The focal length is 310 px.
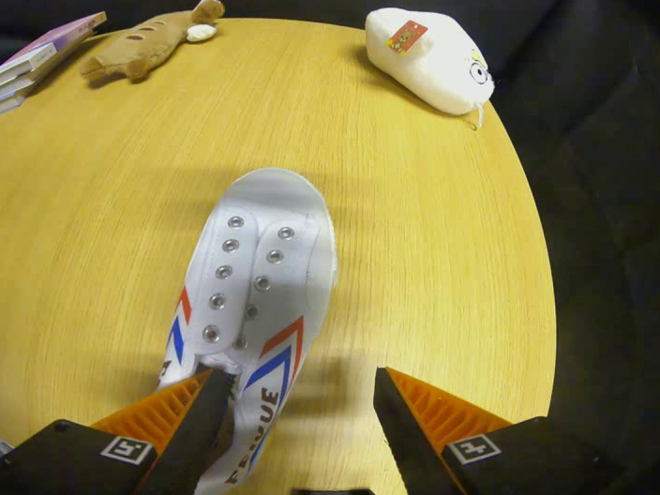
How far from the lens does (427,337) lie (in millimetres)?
202

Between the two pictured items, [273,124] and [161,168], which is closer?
[161,168]

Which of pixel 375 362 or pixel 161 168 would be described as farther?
pixel 161 168

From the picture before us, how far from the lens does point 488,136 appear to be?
0.332 metres

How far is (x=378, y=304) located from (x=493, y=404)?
13.4cm

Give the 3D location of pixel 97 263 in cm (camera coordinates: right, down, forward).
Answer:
(-17.8, 1.3, 18.7)

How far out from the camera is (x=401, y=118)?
31.4 centimetres

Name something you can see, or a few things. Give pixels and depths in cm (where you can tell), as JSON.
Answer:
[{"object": "round wooden table", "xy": [73, 279], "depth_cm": 17.7}, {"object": "white shoe", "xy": [259, 279], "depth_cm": 16.4}, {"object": "brown plush toy", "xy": [148, 40]}, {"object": "white plush toy", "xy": [431, 59], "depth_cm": 26.0}]

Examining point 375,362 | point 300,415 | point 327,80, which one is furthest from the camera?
point 327,80

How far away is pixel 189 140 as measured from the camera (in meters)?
0.255

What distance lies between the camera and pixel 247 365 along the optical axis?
0.141 m

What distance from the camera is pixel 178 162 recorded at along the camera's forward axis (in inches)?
9.50

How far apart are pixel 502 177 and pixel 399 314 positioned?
220 mm

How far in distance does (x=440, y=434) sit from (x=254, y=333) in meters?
0.106

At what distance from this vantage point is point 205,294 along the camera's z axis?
15.3cm

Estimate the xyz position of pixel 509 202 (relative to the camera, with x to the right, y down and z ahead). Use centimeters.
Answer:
(18.8, -5.4, 28.0)

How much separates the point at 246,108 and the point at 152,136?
0.339ft

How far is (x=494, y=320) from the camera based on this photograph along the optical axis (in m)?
0.216
